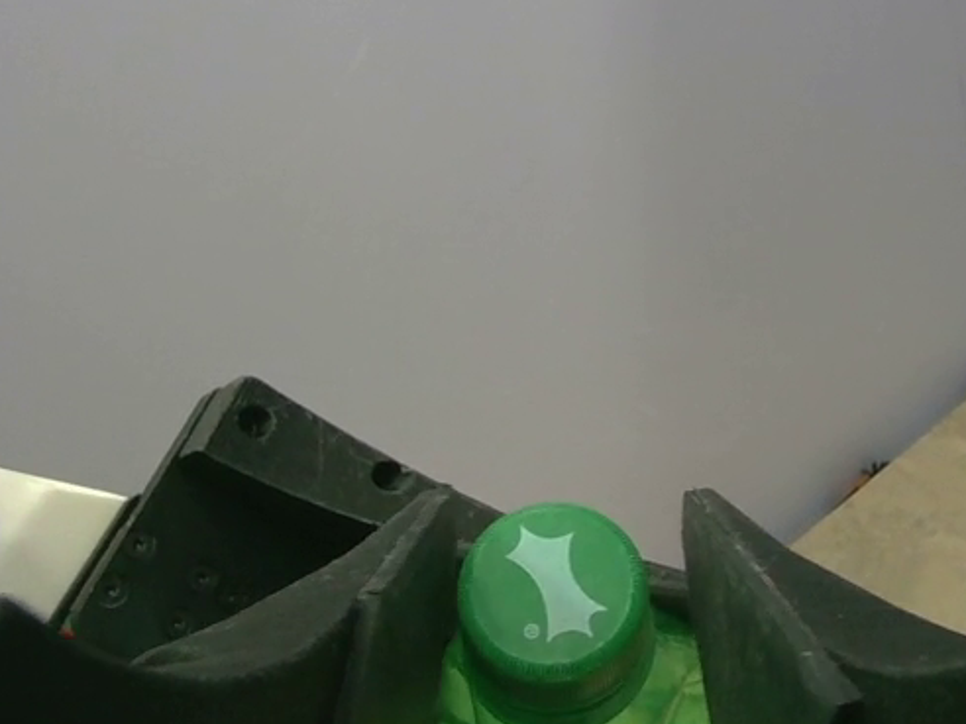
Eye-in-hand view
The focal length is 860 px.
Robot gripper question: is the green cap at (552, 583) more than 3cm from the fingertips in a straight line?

no

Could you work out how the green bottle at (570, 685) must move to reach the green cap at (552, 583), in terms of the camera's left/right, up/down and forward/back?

0.3cm to the left, then 1.1cm up, then 1.0cm forward

